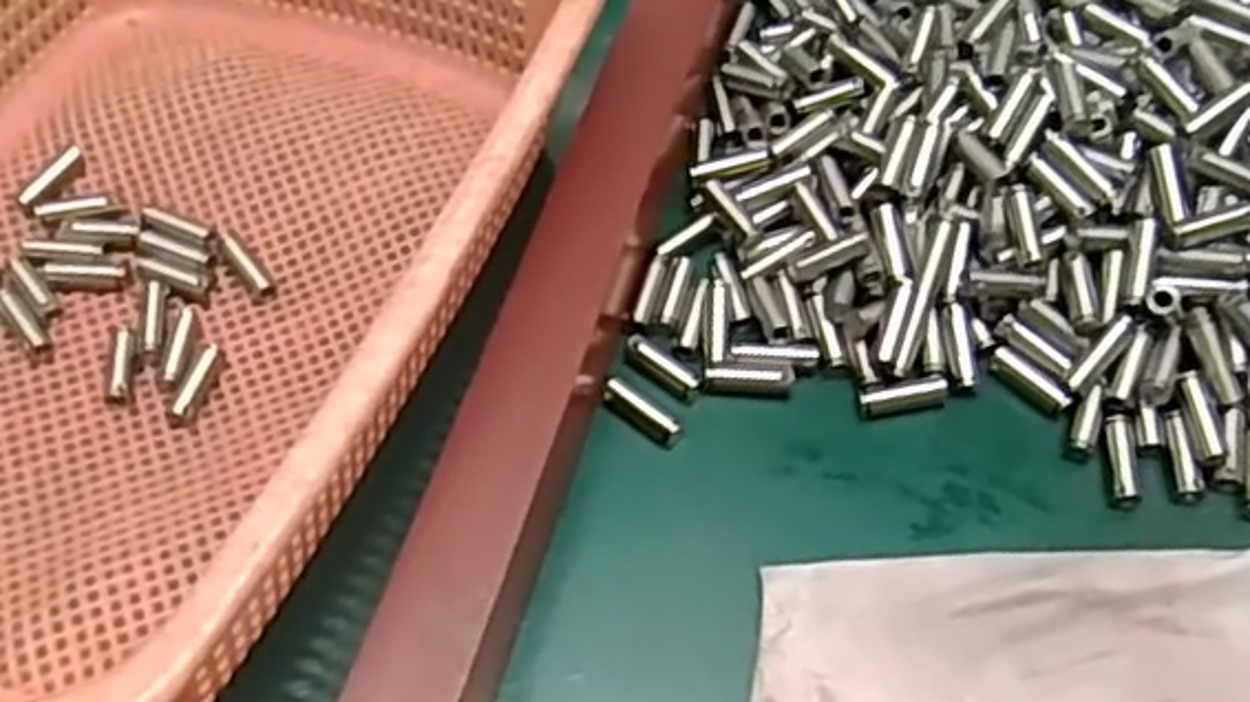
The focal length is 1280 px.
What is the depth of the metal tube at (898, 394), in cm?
35.4
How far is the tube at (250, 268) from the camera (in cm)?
39.1
